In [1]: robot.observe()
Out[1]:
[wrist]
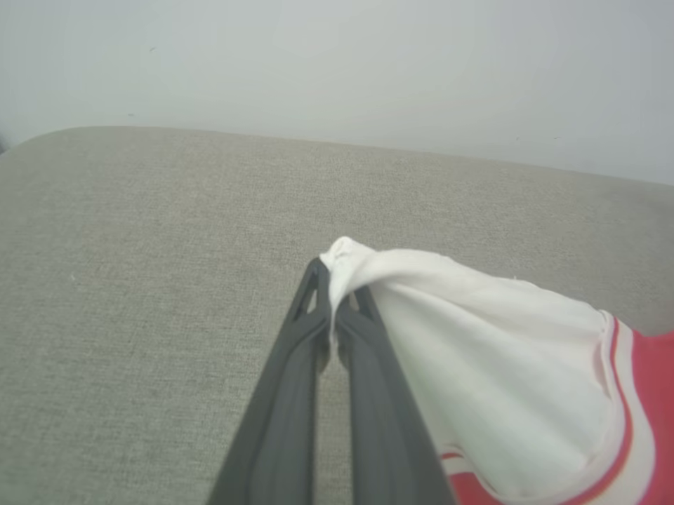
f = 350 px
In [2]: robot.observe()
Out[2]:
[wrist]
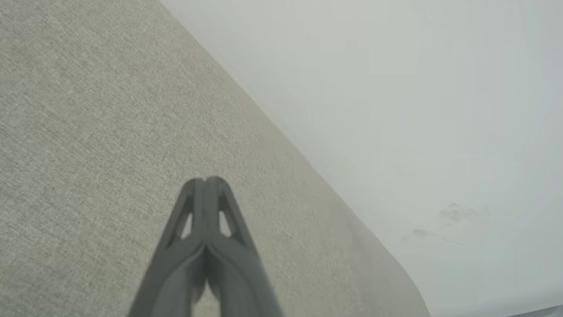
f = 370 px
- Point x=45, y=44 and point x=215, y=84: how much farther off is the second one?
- Roughly 18.1 cm
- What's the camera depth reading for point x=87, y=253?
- Roughly 17.8 cm
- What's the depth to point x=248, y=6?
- Roughly 58.2 cm
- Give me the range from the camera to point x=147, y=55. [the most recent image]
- Roughly 30.9 cm
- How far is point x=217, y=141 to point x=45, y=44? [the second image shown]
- Roughly 16.1 cm
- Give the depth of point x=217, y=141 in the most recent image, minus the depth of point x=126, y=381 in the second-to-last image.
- 14.9 cm
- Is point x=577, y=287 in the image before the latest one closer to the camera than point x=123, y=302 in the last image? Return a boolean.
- False
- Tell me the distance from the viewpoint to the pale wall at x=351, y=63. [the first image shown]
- Roughly 51.8 cm
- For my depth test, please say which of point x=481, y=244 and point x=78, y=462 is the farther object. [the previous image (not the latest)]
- Point x=481, y=244
